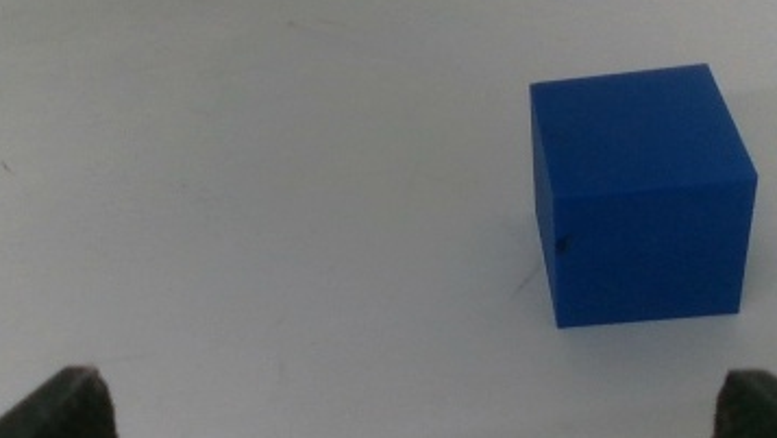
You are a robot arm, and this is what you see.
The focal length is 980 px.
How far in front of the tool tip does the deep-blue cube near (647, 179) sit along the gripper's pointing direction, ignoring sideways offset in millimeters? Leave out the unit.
132
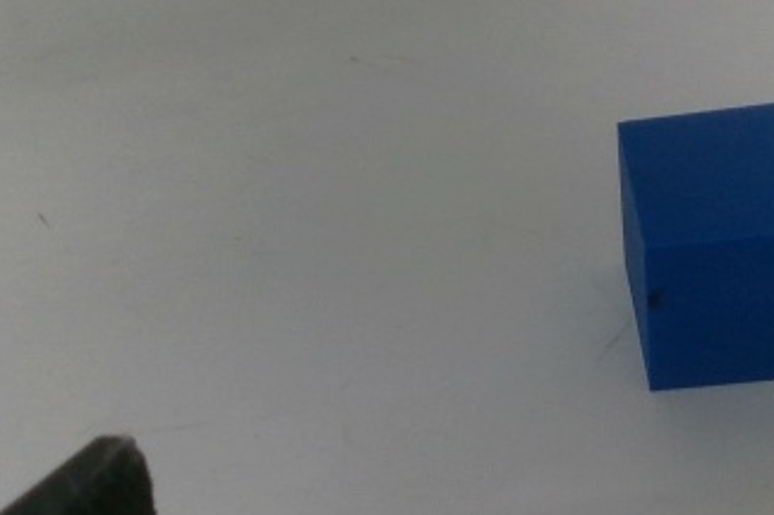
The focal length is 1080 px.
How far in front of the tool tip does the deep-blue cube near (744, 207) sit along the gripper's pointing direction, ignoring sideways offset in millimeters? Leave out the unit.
137
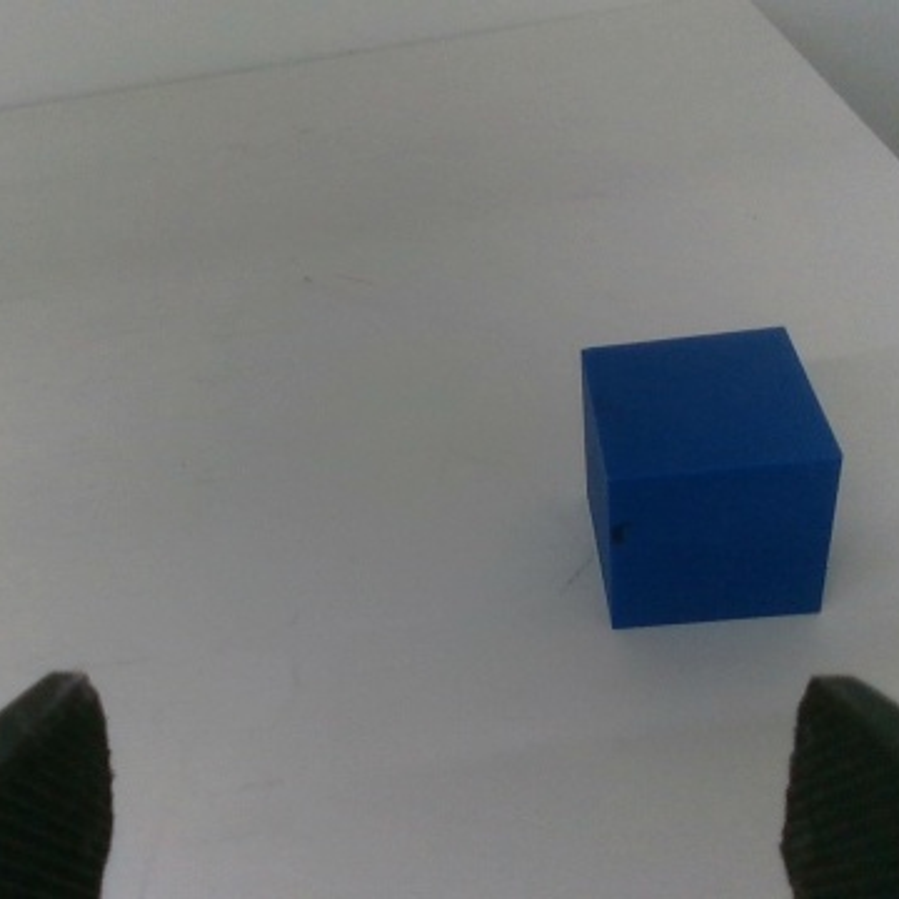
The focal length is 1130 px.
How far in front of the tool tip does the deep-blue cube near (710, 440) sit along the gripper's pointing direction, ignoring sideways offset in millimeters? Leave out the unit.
138
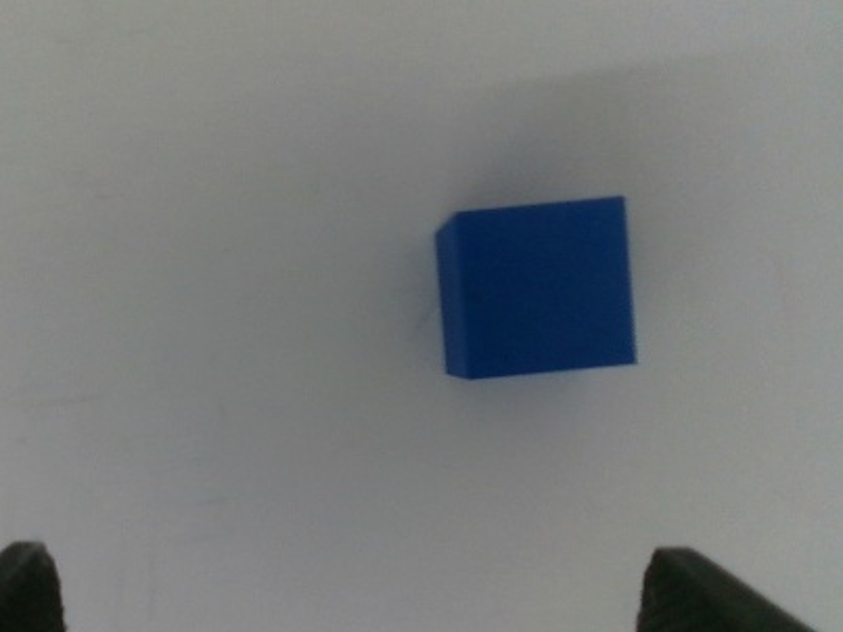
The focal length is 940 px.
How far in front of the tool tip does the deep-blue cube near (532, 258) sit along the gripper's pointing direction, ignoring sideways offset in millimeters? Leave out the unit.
162
